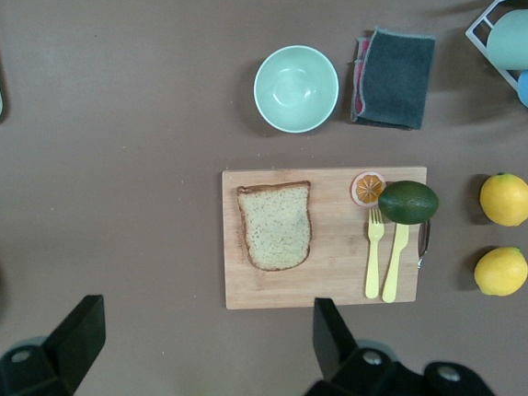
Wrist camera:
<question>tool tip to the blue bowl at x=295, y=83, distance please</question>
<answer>44 cm.</answer>
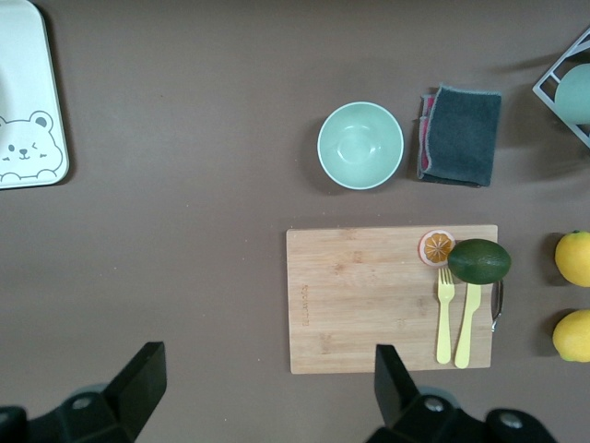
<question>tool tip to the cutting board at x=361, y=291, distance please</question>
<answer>42 cm.</answer>
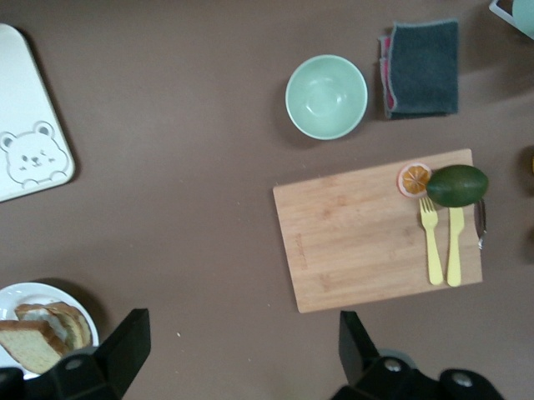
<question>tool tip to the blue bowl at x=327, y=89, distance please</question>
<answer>43 cm.</answer>
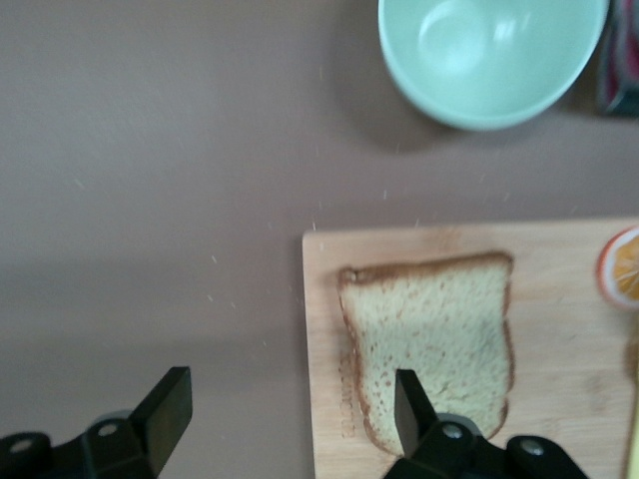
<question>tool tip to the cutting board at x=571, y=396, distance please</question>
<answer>23 cm.</answer>
